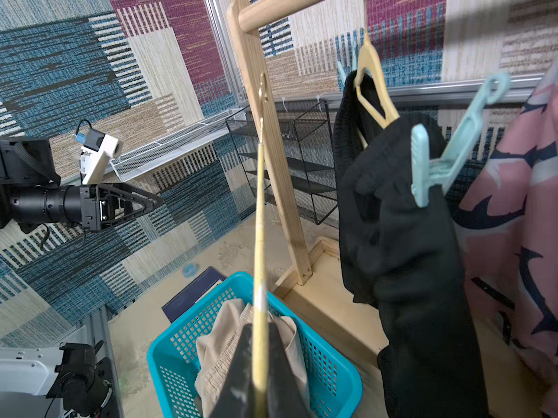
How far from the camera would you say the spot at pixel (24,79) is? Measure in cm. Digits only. 51.1
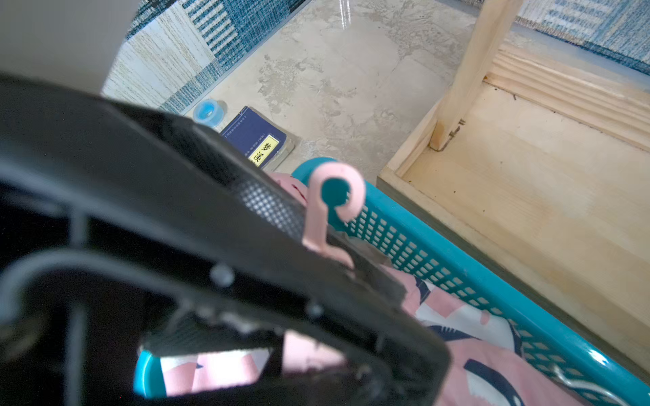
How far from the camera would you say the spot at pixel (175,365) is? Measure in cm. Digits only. 17.1
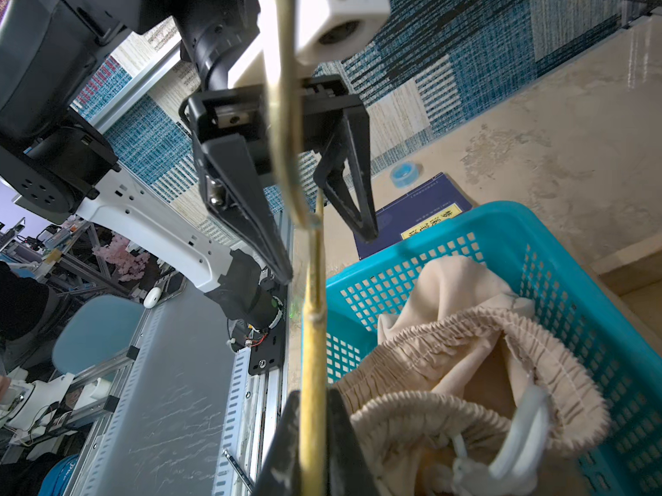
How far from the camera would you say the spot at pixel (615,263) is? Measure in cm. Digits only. 27.7
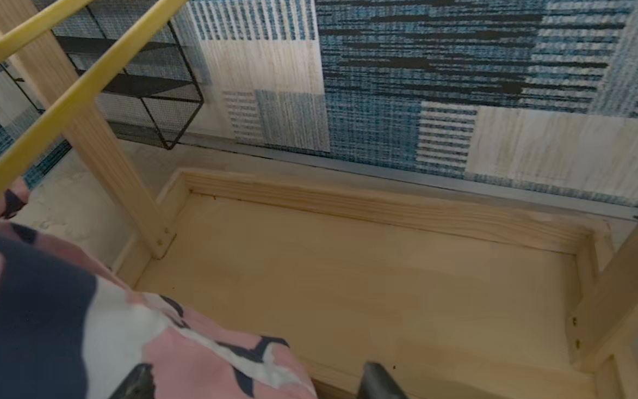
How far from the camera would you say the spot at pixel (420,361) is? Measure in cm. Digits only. 42.7
